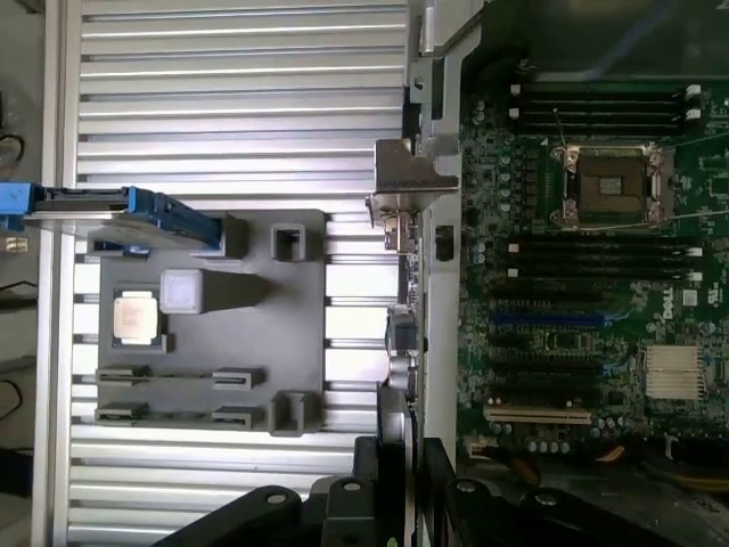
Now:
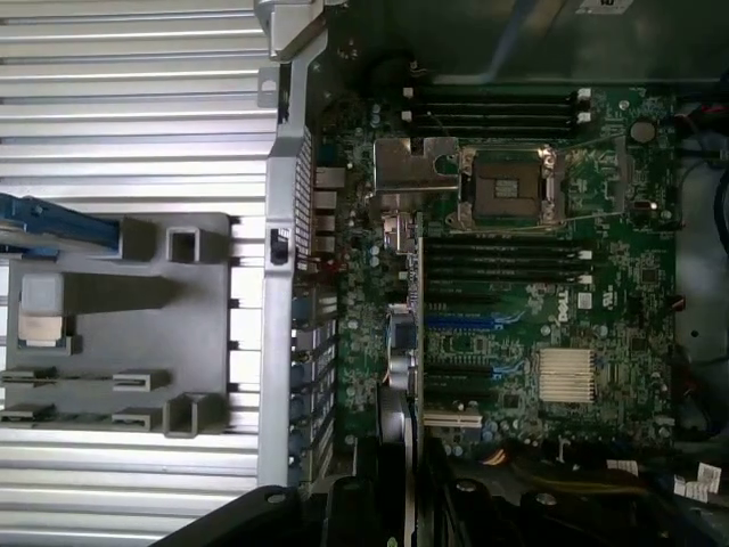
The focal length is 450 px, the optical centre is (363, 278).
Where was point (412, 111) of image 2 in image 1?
[520, 108]
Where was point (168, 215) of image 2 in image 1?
[263, 213]
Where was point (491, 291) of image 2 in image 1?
[595, 288]
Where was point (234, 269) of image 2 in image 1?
[328, 267]
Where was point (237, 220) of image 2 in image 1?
[330, 217]
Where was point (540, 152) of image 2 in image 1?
[644, 149]
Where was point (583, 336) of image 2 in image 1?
[689, 333]
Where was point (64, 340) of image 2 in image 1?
[159, 338]
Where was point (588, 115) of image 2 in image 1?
[698, 112]
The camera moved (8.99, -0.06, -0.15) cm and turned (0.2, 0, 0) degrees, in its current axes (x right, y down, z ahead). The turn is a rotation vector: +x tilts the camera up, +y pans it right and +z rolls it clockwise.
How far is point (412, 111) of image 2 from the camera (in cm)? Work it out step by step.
In image 1: (520, 108)
Lens distortion: small
Without the rotation = (520, 108) rotated by (-0.2, 0, 0) degrees = (520, 110)
Disparity in x = 520 − 412 = 108 px
Pixels from centre = 520 − 363 = 157 px
Depth = (focal length × move right − pixels from centre × move ahead) ÷ disparity = (450 × 8.99 − 157 × (-0.15)) ÷ 108 = (4045.5 − (-23.55)) ÷ 108 = 4069.05 ÷ 108 = 37.7 cm
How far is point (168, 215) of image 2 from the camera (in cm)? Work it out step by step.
In image 1: (263, 213)
Lens distortion: small
Without the rotation = (263, 213) rotated by (-0.2, 0, 0) degrees = (263, 215)
Disparity in x = 263 − 168 = 95 px
Pixels from centre = 263 − 363 = -100 px
Depth = (focal length × move right − pixels from centre × move ahead) ÷ disparity = (450 × 8.99 − (-100) × (-0.15)) ÷ 95 = (4045.5 − 15) ÷ 95 = 4030.5 ÷ 95 = 42.4 cm
